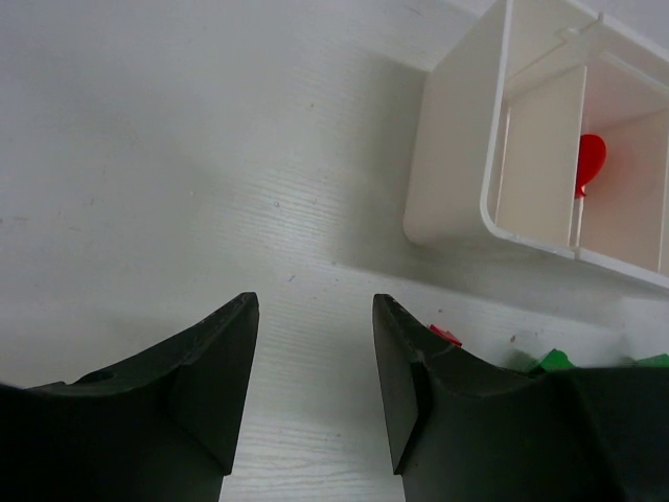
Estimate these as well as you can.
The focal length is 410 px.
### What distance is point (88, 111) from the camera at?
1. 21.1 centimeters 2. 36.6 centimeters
1. 21.1 centimeters

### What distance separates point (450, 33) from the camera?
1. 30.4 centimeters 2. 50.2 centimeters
1. 30.4 centimeters

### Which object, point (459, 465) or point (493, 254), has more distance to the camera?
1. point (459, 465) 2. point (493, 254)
2. point (493, 254)

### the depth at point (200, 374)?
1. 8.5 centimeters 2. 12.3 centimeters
1. 8.5 centimeters

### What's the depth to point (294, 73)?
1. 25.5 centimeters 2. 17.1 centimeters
1. 25.5 centimeters

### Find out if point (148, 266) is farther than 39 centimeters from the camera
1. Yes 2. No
2. No

